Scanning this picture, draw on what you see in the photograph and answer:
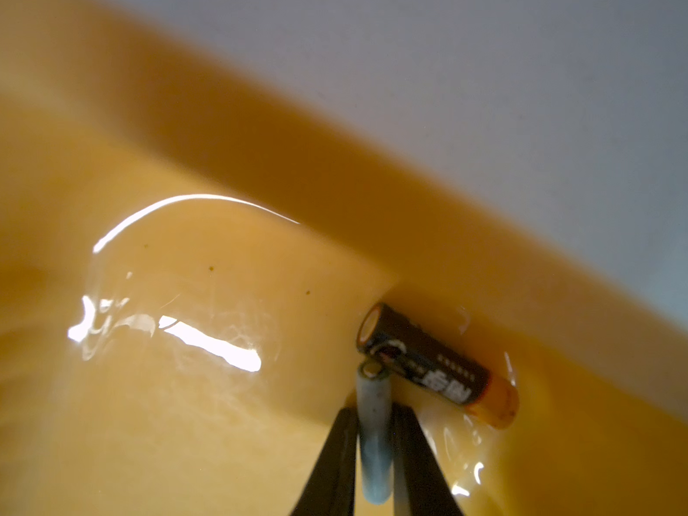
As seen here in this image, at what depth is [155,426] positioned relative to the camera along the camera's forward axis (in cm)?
9.1

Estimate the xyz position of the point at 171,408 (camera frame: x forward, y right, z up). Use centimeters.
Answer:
(8.9, -4.9, -4.0)

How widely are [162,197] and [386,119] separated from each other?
2.21 inches

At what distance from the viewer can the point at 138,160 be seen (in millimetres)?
71

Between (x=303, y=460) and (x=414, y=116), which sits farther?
(x=303, y=460)

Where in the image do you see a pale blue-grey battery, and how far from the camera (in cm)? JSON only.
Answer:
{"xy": [375, 429], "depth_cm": 8.5}

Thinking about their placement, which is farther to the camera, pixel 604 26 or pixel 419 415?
pixel 419 415

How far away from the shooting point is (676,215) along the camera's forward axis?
0.07 m

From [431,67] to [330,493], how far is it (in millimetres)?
92

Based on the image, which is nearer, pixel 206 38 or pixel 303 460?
pixel 206 38

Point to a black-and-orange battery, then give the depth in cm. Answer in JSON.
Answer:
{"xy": [437, 367], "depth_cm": 7.6}

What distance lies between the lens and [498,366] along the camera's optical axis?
8.7cm

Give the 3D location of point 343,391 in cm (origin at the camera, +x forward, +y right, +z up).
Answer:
(8.8, 0.0, -3.7)

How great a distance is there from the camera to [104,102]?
68mm

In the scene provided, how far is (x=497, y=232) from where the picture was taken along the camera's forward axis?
0.08m

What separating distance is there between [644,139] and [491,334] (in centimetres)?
6.3

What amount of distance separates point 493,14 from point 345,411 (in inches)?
4.14

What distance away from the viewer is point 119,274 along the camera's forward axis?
0.08 m

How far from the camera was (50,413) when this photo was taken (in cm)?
9.0
